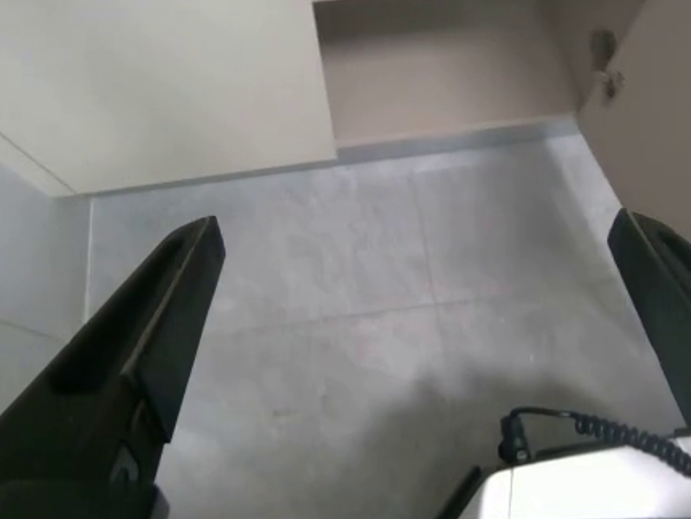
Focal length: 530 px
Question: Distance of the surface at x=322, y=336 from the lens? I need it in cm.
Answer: 78.8 centimeters.

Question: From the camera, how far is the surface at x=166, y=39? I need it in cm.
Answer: 50.5 centimeters.

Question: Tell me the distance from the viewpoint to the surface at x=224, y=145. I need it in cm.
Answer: 69.1 centimeters.

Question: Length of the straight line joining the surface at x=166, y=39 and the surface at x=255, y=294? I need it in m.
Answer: 0.404 meters.

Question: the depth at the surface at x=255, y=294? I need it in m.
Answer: 0.814 meters.

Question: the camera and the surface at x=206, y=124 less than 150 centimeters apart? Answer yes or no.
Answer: Yes.

